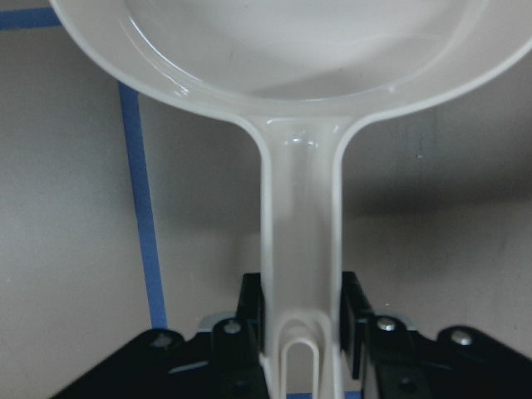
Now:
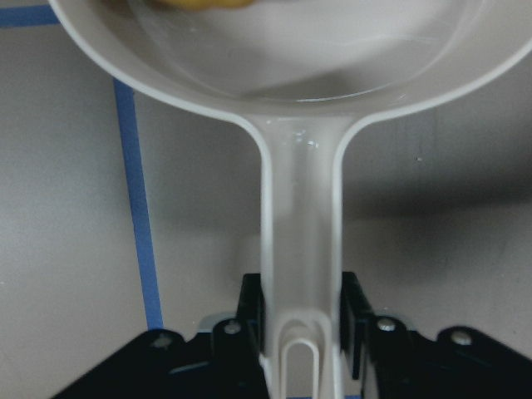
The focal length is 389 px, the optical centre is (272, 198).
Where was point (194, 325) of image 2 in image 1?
[196, 322]
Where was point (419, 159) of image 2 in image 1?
[419, 156]
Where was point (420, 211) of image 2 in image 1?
[420, 208]
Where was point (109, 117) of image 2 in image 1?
[113, 117]
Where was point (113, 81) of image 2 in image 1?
[117, 82]
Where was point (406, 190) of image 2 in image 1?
[406, 188]
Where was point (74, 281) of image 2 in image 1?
[79, 278]
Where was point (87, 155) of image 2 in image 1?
[92, 154]
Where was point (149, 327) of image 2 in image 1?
[152, 325]
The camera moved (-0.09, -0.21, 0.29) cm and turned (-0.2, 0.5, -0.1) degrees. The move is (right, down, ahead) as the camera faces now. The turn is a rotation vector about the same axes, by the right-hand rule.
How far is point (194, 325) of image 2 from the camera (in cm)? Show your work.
Match in image 1: (196, 322)
Lens distortion: small
Without the rotation = (196, 322) rotated by (0.2, -0.5, 0.1) degrees = (192, 321)
Shift in y = 321 - 325 = -4 px, too small to triangulate
Estimated depth ≈ 23.7 cm
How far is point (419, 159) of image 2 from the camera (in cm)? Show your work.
Match in image 1: (419, 156)
Lens distortion: small
Without the rotation = (419, 156) rotated by (0.2, -0.5, 0.1) degrees = (415, 155)
Shift in x = 415 - 419 = -4 px, too small to triangulate
Estimated depth ≈ 21.6 cm
